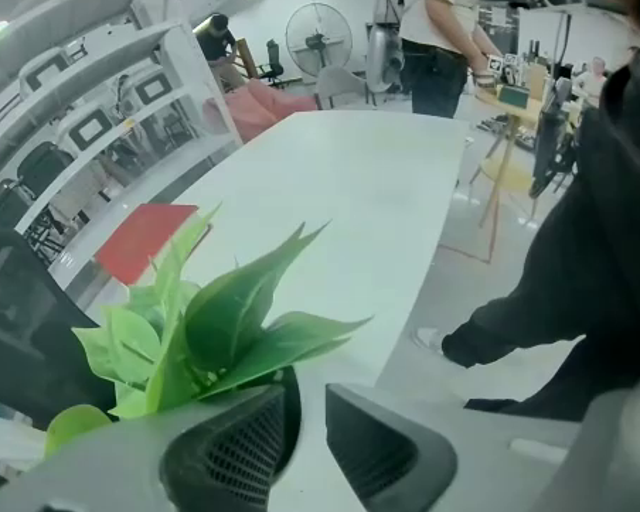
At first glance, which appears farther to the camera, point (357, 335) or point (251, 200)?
point (251, 200)

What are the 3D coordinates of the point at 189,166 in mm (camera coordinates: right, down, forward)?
(-854, -617, 1238)

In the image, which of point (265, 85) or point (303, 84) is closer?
point (265, 85)

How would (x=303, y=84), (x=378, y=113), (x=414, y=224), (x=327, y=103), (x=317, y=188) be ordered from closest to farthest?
1. (x=414, y=224)
2. (x=317, y=188)
3. (x=378, y=113)
4. (x=327, y=103)
5. (x=303, y=84)

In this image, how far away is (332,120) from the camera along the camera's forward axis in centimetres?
62.6

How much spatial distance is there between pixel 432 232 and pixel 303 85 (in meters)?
5.63

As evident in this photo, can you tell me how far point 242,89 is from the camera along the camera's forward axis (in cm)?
169.8

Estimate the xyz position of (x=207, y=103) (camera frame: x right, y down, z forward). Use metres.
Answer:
(-0.878, -1.257, 1.426)

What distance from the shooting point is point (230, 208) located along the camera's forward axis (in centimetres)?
41.2

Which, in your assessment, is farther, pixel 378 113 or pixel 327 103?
pixel 327 103

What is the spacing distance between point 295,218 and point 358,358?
238 mm

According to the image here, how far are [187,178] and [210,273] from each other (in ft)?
6.49

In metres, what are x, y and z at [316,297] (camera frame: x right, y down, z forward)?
(-0.004, 0.050, 0.250)

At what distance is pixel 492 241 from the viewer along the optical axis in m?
1.15

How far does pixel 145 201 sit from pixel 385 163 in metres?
1.37

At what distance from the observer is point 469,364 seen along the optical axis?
67.0cm

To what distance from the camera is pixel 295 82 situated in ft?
14.86

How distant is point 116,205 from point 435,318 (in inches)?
81.76

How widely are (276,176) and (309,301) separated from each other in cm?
32.1

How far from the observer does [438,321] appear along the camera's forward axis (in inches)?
36.65

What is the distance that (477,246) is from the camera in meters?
1.15

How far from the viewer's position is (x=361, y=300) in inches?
9.35

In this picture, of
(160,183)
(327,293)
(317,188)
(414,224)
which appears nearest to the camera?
(327,293)
